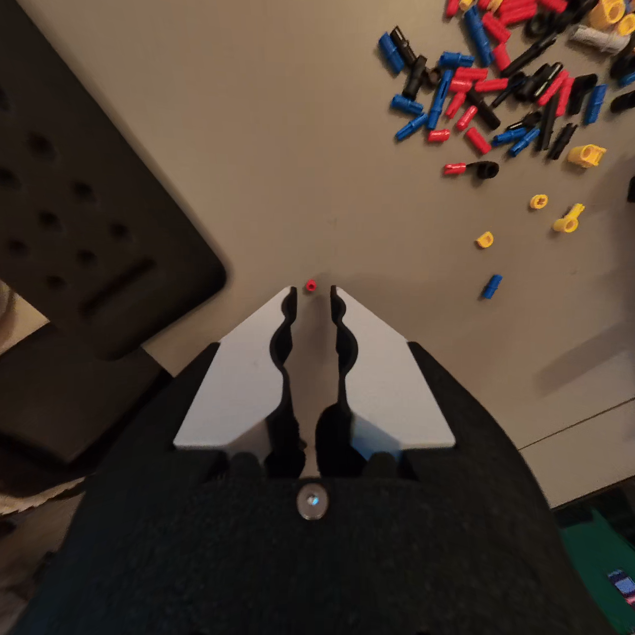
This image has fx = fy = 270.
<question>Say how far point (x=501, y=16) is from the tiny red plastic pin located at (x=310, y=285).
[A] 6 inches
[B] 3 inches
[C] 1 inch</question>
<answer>A</answer>
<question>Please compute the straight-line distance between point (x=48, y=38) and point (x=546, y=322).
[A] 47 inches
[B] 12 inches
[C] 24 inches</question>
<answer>B</answer>
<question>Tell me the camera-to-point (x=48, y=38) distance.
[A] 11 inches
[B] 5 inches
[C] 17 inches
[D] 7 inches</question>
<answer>B</answer>
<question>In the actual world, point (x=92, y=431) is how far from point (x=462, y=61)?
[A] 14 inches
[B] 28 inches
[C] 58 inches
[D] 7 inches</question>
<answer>A</answer>
